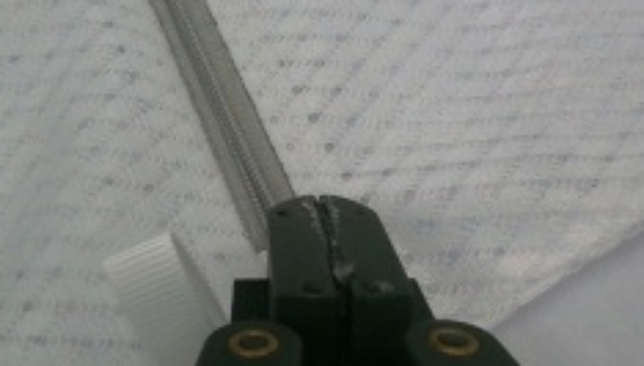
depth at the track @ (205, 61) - 143 millimeters
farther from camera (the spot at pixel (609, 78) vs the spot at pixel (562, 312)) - the spot at pixel (609, 78)
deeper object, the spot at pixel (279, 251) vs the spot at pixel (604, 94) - the spot at pixel (604, 94)
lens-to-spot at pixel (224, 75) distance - 140 millimeters
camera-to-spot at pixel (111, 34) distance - 146 millimeters
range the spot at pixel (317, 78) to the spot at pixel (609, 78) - 61 millimeters
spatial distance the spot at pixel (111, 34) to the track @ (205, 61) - 25 millimeters
